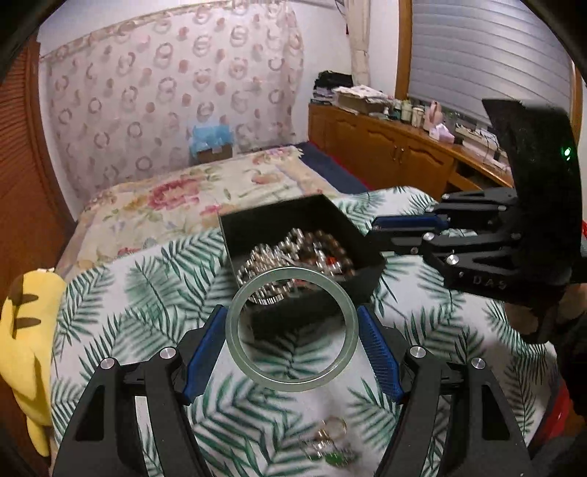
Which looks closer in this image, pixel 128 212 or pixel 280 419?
pixel 280 419

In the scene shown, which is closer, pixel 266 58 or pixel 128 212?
pixel 128 212

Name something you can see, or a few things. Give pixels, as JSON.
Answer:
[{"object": "pale green jade bangle", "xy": [291, 328]}, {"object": "small green light", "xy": [567, 150]}, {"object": "gold ring", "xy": [332, 428]}]

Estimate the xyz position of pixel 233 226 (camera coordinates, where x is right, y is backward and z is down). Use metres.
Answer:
(-0.067, -0.246, -0.026)

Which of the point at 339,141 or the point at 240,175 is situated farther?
the point at 339,141

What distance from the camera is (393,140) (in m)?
1.272

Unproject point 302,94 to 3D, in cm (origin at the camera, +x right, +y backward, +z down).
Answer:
(8.8, -182.7, -151.1)

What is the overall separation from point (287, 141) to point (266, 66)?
78.6 centimetres

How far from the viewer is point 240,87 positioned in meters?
1.537

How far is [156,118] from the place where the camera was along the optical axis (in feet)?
4.500

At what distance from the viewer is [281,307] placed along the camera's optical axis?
0.531 ft

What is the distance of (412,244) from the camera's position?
0.132m

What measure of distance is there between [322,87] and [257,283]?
223.8 centimetres

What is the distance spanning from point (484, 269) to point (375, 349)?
68 mm

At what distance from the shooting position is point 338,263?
24.6 centimetres

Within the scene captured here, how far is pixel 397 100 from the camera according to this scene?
1.400 metres

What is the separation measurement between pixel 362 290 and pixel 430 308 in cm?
9.5

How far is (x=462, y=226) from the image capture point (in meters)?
0.143
